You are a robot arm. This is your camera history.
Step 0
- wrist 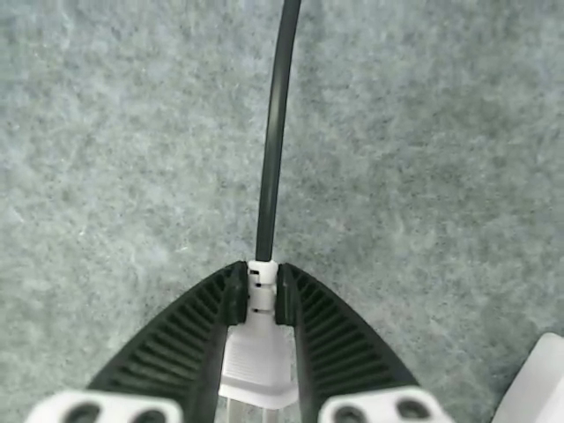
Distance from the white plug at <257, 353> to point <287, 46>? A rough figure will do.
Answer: Roughly 94 millimetres.
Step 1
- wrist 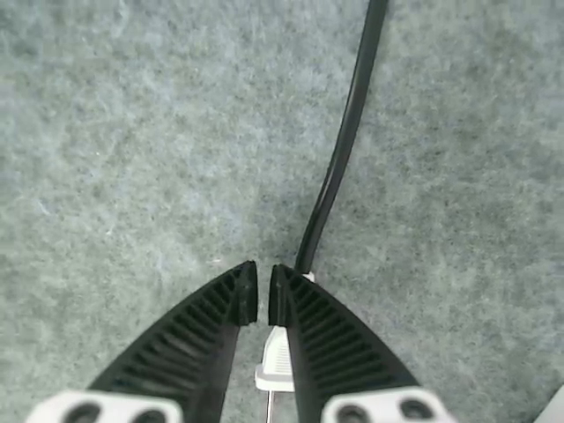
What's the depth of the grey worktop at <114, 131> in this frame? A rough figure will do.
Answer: Roughly 130 millimetres.
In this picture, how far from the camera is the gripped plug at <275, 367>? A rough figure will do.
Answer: Roughly 136 millimetres.
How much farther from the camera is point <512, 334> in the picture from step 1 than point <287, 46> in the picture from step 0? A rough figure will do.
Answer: 25 millimetres.
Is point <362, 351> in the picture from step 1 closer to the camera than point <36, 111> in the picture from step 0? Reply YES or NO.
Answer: YES.
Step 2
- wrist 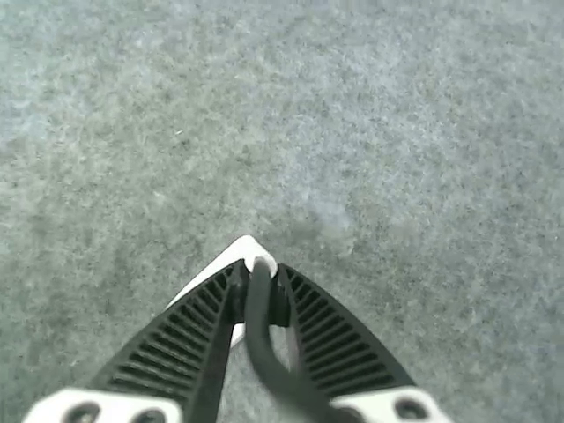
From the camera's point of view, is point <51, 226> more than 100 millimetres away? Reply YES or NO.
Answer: YES.
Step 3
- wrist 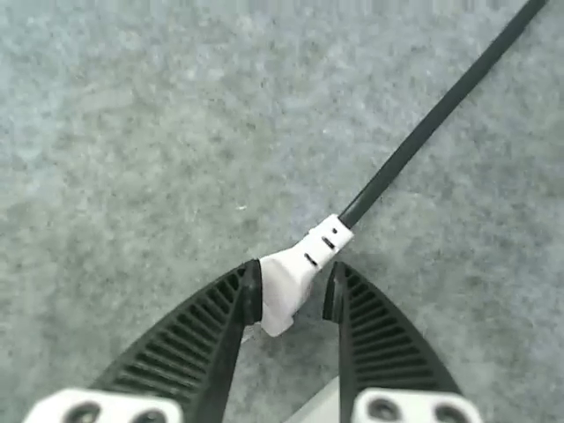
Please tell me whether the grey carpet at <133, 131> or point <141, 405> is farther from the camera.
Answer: The grey carpet at <133, 131>.
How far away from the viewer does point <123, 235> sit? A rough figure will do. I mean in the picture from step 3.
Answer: Roughly 131 millimetres.
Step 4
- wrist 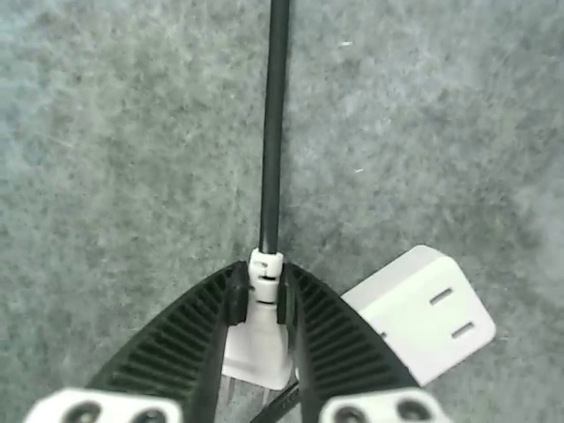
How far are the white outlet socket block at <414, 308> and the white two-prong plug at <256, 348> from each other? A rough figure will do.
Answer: Roughly 47 millimetres.
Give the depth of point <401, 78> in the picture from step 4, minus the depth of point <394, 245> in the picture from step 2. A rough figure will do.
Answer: -74 millimetres.
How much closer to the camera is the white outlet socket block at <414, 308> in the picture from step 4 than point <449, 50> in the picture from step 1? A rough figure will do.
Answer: 20 millimetres.
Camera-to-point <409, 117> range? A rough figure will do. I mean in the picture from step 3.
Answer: Roughly 132 millimetres.
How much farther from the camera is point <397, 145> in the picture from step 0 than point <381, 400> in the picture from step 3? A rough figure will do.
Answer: 67 millimetres.
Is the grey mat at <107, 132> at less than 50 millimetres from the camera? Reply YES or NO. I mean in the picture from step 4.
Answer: NO.
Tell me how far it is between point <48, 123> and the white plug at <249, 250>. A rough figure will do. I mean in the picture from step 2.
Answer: Roughly 116 millimetres.
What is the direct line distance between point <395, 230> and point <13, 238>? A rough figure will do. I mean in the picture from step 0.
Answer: Roughly 136 millimetres.
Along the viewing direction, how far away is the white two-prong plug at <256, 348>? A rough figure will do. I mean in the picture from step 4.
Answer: Roughly 121 millimetres.
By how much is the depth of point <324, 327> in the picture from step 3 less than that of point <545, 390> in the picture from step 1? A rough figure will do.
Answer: 20 millimetres.
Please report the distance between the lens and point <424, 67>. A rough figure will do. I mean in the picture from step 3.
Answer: Roughly 133 millimetres.
